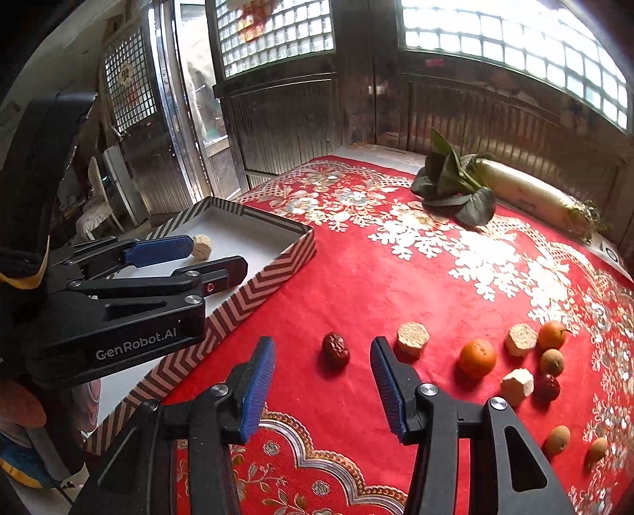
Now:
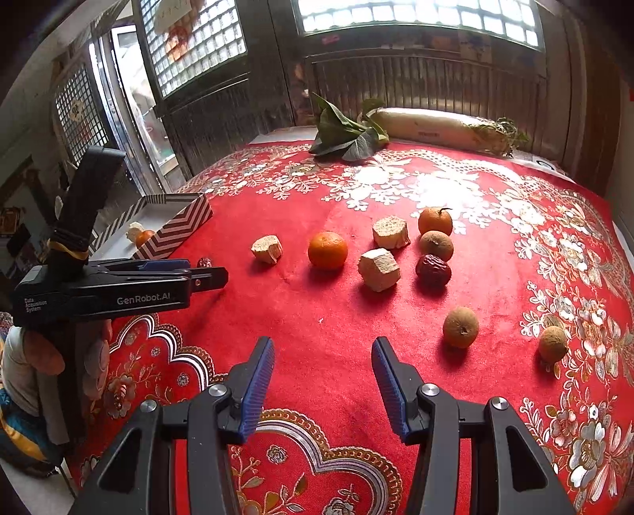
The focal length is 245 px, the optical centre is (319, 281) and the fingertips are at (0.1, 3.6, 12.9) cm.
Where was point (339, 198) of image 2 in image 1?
[467, 277]
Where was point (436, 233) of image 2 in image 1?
[556, 354]
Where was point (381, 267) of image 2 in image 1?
[526, 391]
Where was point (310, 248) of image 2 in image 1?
[465, 355]
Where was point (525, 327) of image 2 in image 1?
[585, 434]
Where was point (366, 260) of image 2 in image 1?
[514, 381]
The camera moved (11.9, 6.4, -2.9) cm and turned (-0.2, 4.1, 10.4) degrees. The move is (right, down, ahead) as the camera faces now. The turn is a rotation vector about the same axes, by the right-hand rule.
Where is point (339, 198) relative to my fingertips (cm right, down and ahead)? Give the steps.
Match in image 1: (467, 277)
Lens distortion: too large to triangulate
Estimated depth ≈ 27.4 cm
Right of the camera ≈ 2.4 cm
Down from the camera ≈ -9.7 cm
Offset = (right, down, depth) - fingertips = (2.4, -9.7, 27.4) - (0.1, 3.6, 12.9) = (2.3, -13.3, 14.5) cm
Is that point where the fingertips would close? no
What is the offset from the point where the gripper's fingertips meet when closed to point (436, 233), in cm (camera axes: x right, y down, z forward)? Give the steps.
Match in image 1: (556, 354)
Lens distortion: too large to triangulate
Estimated depth ≈ 17.3 cm
Right of the camera ≈ 9.2 cm
Down from the camera ≈ -3.7 cm
Offset = (right, down, depth) - fingertips = (9.2, -3.7, 17.3) - (0.1, 3.6, 12.9) = (9.1, -7.3, 4.4) cm
Is that point where the fingertips would close? no
